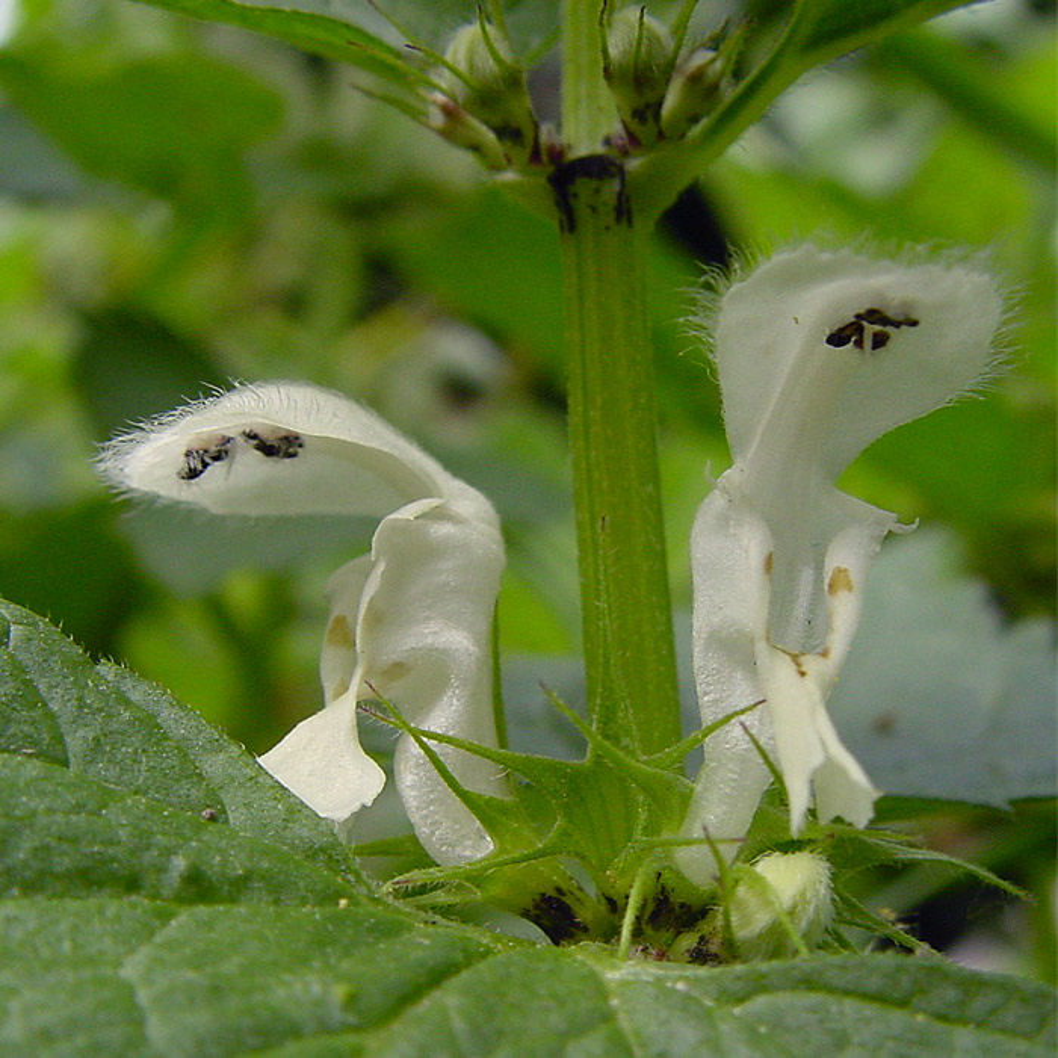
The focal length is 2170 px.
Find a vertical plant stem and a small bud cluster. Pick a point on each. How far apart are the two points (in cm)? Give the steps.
Vertical plant stem: at (615, 463), depth ≈ 8.1 cm
Small bud cluster: at (765, 913), depth ≈ 7.0 cm
Gap in the image plane ≈ 1.6 cm
Depth gap = 8.1 - 7.0 = 1.1 cm
Distance = √(gap in the image plane² + depth gap²) = √(1.6² + 1.1²) = 1.9 cm
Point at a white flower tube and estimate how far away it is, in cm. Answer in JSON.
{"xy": [794, 514], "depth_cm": 8.0}
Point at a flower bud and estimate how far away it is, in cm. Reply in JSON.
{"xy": [491, 88], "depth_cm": 8.0}
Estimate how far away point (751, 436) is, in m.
0.080
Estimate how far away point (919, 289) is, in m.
0.078
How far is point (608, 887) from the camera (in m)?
0.074
